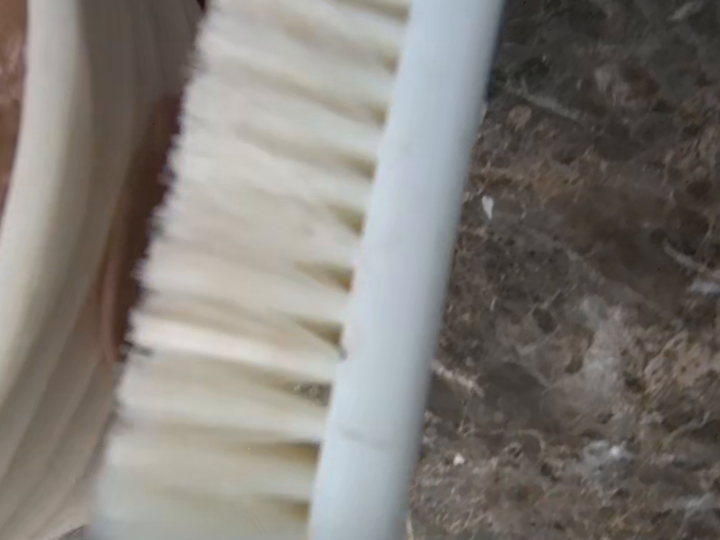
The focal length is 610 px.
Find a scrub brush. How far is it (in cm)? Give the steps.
Pixel: (285, 323)
Endpoints: (142, 296), (436, 334)
Size in the image = √((436 − 142)² + (334 − 296)²) = 296 px
True size ≈ 3.4 cm
Depth = focal length × true size ÷ size in the image = 610 × 3.4 ÷ 296 = 7.0 cm
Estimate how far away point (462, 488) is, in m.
0.246
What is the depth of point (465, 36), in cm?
6.4
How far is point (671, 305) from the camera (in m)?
0.238
